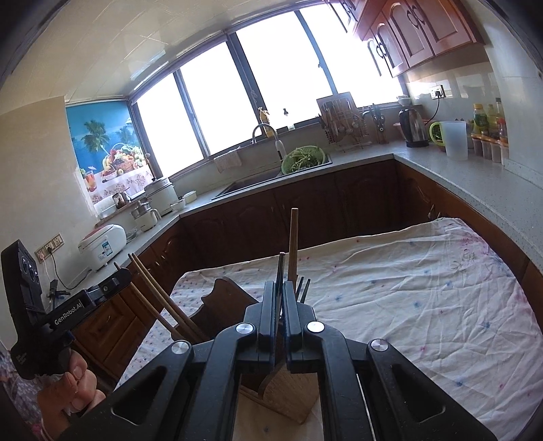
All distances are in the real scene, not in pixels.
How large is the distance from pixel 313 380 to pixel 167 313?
0.45m

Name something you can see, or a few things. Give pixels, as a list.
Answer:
- thin metal utensil [280, 271]

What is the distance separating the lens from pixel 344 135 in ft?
4.26

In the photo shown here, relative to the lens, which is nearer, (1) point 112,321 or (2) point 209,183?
(1) point 112,321

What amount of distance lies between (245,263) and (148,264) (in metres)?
0.87

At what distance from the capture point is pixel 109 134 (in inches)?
55.89

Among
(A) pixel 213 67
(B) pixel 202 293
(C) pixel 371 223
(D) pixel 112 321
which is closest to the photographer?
(B) pixel 202 293

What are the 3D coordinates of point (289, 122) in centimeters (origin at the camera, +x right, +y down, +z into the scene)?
(11.2, -91.8, 157.1)

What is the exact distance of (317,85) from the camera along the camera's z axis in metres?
1.45

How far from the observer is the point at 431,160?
66.1 cm

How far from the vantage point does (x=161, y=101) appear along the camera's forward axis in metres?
1.70

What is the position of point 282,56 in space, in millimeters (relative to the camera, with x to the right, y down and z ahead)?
(62, -1569, 1363)

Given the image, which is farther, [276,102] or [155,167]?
[155,167]

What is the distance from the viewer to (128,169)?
1.67m

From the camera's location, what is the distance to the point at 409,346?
0.706 feet

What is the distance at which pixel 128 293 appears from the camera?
88.6 centimetres

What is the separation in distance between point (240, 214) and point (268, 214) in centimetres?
18.9

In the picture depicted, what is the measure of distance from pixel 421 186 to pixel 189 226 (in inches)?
56.98
